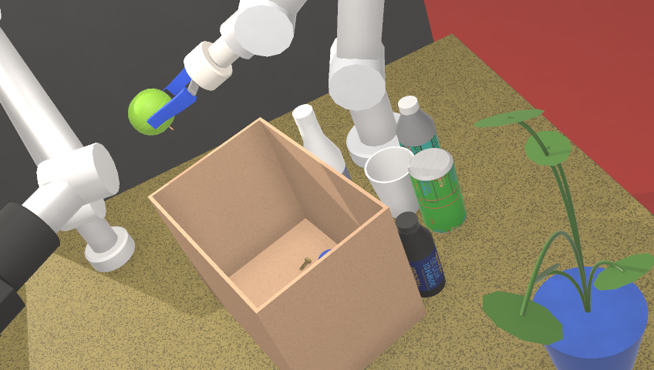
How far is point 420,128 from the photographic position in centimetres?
111.7

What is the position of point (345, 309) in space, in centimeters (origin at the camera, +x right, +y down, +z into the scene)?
(2.3, 15.4, 91.2)

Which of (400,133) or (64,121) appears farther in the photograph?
(400,133)

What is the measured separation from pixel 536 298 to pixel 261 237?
0.48m

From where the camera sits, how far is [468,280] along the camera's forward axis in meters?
1.04

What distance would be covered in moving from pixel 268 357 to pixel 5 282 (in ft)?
1.33

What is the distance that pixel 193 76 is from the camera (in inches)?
46.35

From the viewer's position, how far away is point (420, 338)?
99.6 centimetres

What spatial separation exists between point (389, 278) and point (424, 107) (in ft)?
1.61

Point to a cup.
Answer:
(389, 170)

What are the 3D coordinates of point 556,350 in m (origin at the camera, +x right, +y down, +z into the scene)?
(0.250, 0.181, 0.805)

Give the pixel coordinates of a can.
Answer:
(437, 190)

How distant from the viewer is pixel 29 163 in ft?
4.92

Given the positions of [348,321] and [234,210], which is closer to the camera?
[348,321]

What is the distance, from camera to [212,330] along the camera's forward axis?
111.8 centimetres

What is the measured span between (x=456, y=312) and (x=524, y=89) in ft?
5.01

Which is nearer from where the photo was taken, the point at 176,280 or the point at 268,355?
the point at 268,355

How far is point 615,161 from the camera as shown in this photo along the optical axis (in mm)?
2053

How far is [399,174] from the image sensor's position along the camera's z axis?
1175mm
